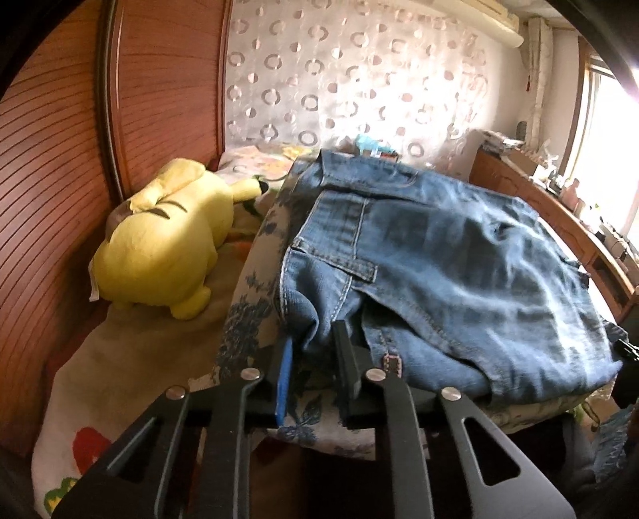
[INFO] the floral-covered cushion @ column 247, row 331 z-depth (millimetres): 153
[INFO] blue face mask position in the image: no blue face mask in view
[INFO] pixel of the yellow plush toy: column 159, row 247
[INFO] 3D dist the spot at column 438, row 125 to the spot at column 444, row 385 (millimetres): 2247
